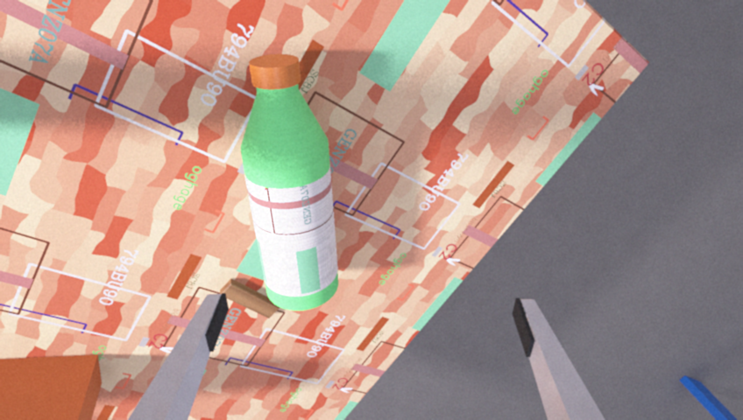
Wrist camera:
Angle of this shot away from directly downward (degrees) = 35°
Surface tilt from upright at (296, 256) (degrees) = 85°
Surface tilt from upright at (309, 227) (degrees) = 73°
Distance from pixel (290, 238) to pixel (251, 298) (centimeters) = 11.3 cm
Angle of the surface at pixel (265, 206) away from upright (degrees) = 51°
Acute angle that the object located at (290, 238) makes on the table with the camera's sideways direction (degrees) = 89°
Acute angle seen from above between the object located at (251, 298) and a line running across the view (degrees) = 45°
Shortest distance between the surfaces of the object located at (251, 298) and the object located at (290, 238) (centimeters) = 2.7 cm
